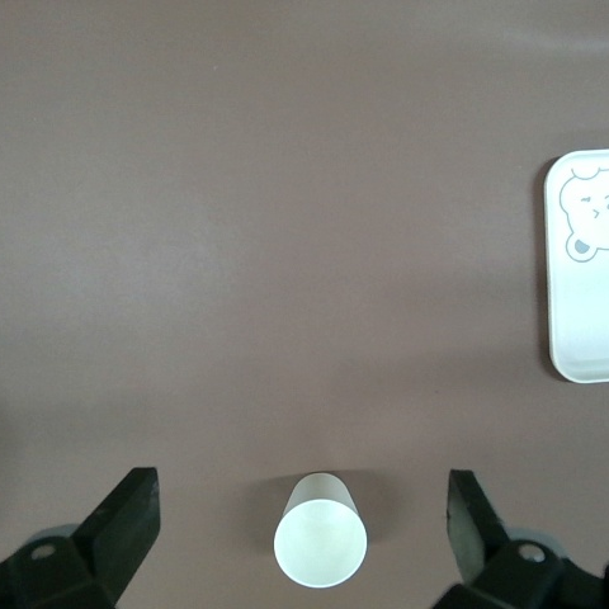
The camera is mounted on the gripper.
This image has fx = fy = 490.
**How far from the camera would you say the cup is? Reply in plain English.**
The cup sits 41.3 centimeters from the camera.

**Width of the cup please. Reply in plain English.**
The cup has a width of 7.4 centimeters.

